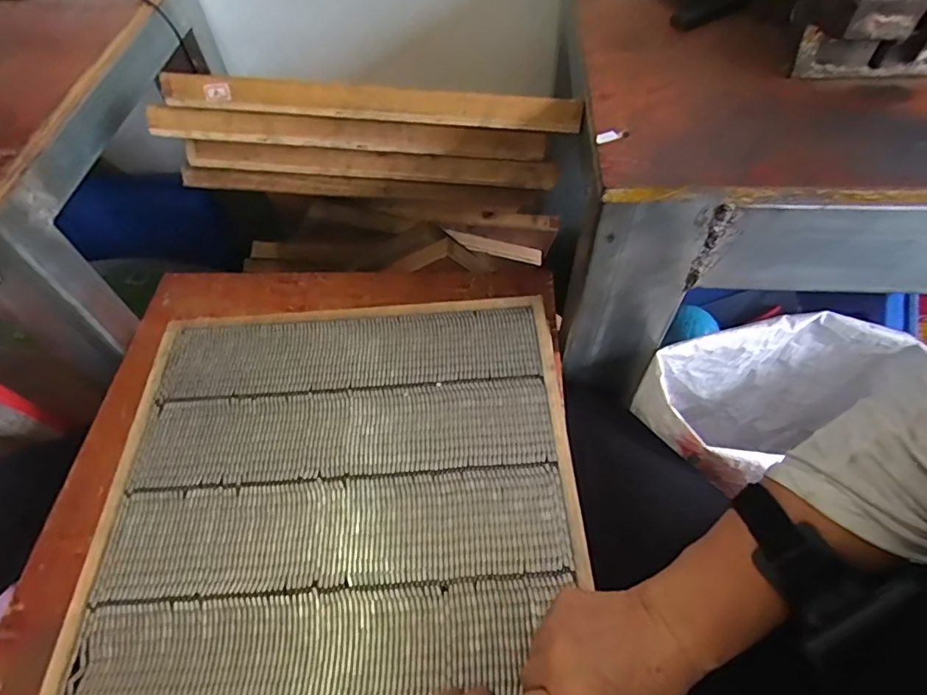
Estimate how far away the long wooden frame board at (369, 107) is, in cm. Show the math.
Opposite edges: (162, 89), (582, 117)
Actual span ≈ 40.5 cm
Span in the image = √((582 - 162)² + (117 - 89)²) = 421 px
Focal length ≈ 520 px
Distance from the camera = focal length · actual span / span in the image = 520 · 40.5 / 421 = 50.0 cm
